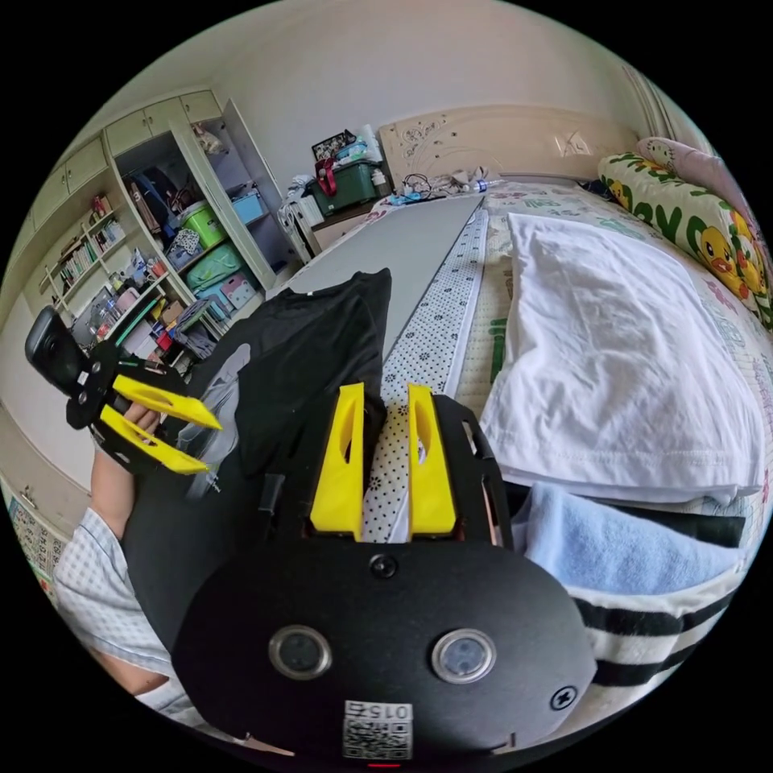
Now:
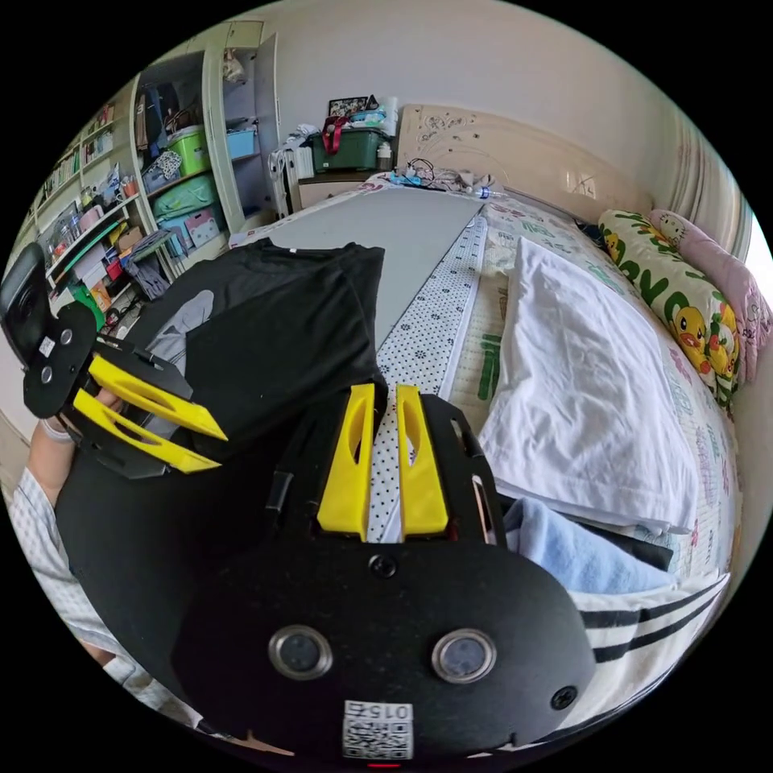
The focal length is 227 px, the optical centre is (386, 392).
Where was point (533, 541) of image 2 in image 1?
[538, 534]
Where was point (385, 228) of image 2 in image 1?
[389, 250]
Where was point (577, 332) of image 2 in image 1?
[587, 287]
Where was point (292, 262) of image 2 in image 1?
[310, 304]
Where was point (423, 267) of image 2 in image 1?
[426, 274]
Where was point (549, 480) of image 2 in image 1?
[574, 460]
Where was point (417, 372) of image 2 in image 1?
[421, 373]
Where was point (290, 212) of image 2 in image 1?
[312, 258]
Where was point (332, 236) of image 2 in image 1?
[342, 271]
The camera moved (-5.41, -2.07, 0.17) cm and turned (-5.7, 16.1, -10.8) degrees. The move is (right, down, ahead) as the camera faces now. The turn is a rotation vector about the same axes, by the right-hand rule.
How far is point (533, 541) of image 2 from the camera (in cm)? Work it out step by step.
In image 1: (538, 534)
Lens distortion: too large to triangulate
Estimated depth ≈ 10.3 cm
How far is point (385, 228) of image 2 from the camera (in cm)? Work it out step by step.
In image 1: (389, 250)
Lens distortion: too large to triangulate
Estimated depth ≈ 46.8 cm
